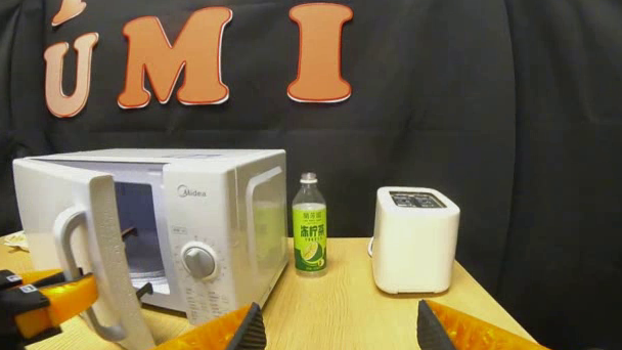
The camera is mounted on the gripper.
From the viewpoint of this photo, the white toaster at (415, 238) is 17.7 inches away.
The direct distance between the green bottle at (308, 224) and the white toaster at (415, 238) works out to 7.7 inches.
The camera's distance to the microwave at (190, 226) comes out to 13.4 inches.
